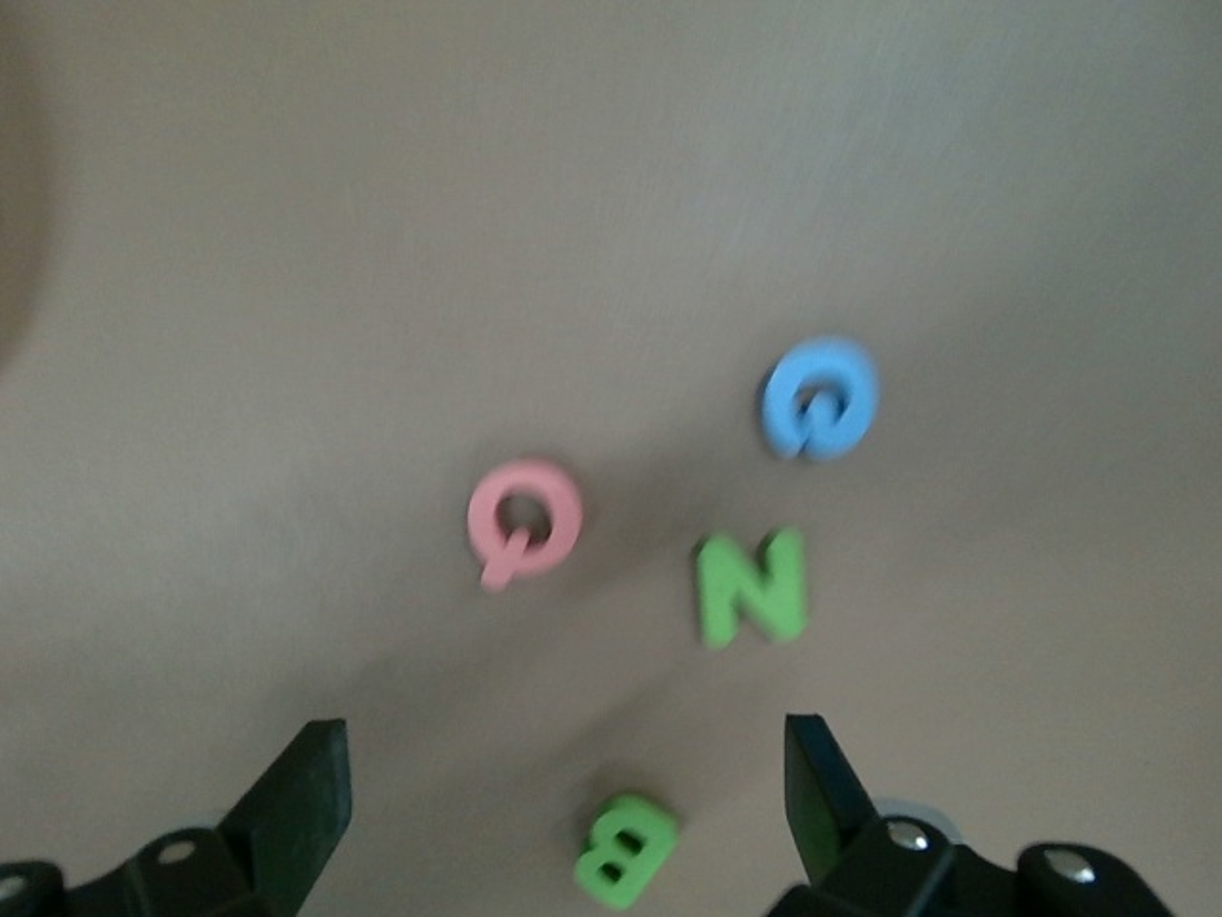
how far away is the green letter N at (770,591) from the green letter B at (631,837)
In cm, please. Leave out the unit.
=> 9.1
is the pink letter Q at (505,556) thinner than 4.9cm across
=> Yep
